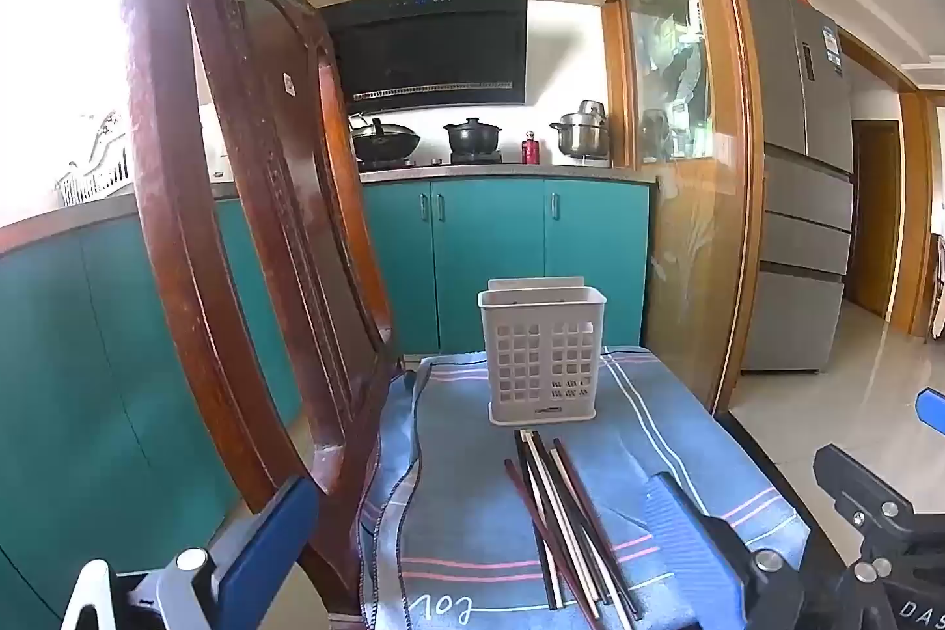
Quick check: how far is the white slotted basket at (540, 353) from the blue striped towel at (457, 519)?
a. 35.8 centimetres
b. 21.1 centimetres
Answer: b. 21.1 centimetres
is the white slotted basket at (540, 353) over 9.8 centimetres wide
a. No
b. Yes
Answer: b. Yes
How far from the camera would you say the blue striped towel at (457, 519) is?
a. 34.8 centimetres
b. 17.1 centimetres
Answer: a. 34.8 centimetres
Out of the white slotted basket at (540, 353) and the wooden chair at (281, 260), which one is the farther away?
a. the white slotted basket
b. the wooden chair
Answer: a. the white slotted basket
